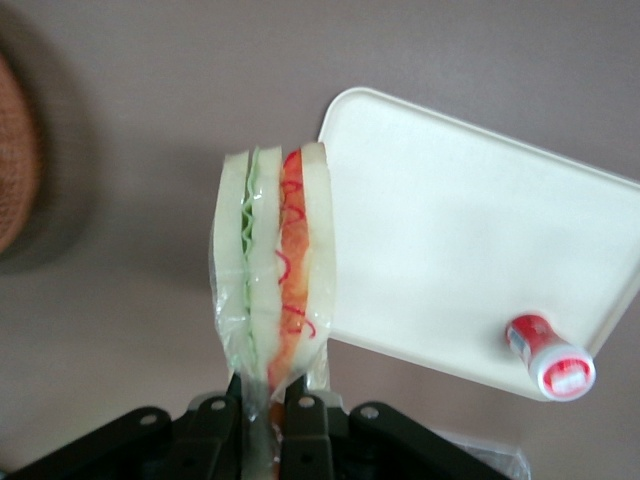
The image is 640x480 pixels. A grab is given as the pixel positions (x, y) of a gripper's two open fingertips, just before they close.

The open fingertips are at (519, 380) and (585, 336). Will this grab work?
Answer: Yes

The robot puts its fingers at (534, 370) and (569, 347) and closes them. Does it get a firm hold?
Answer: No

